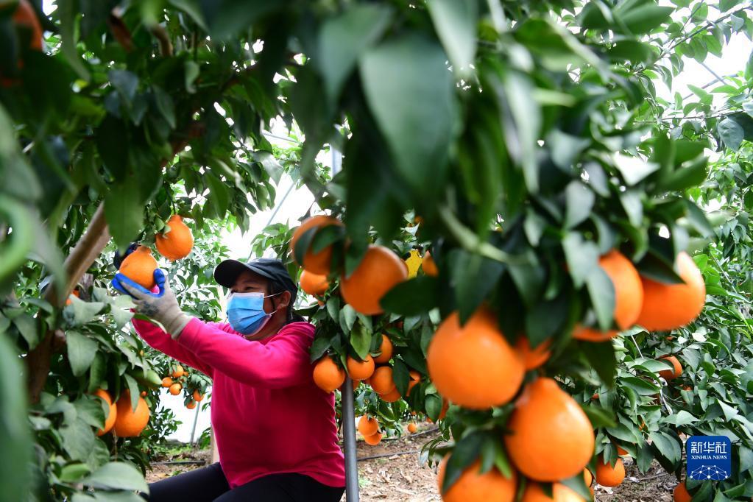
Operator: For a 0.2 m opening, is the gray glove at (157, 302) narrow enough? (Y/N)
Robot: Y
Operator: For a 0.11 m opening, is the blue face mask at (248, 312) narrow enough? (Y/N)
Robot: N
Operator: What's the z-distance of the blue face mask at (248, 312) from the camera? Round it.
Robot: 2.3 m
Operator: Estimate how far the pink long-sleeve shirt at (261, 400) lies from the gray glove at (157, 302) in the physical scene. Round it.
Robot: 0.4 m
